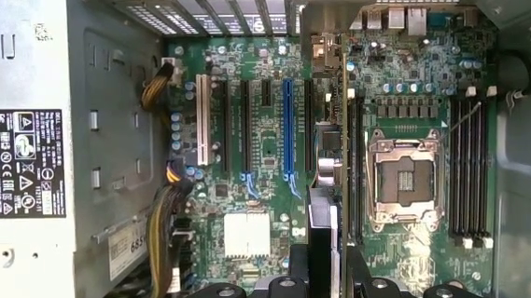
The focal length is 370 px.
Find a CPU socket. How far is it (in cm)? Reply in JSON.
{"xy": [403, 167], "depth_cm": 36.1}
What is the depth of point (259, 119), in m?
0.358
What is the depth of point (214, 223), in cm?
36.5
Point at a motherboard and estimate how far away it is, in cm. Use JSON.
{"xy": [256, 112], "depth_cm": 35.7}
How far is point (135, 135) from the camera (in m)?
0.301
